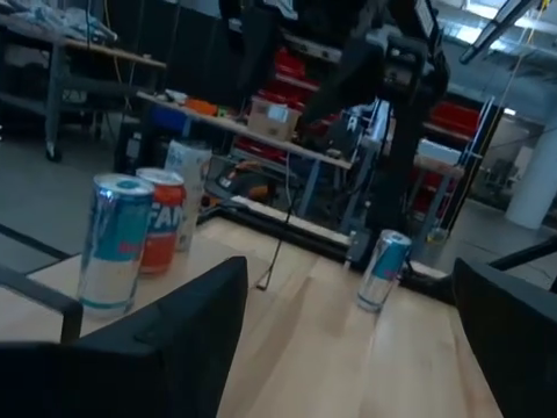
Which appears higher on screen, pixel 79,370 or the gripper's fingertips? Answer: In the 2D image, the gripper's fingertips appear higher than pixel 79,370.
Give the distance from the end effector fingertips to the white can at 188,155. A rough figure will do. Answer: Estimated at 44 cm.
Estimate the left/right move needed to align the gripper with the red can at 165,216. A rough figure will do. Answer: From here, 19 cm left.
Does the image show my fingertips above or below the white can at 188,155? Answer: In the image, the fingertips are below the white can at 188,155.
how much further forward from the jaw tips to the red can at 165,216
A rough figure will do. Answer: That'd be 31 cm.
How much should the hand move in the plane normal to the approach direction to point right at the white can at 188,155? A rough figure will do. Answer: Shift 19 cm left and 4 cm down.
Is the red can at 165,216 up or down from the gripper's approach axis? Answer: It's down in the gripper's frame.
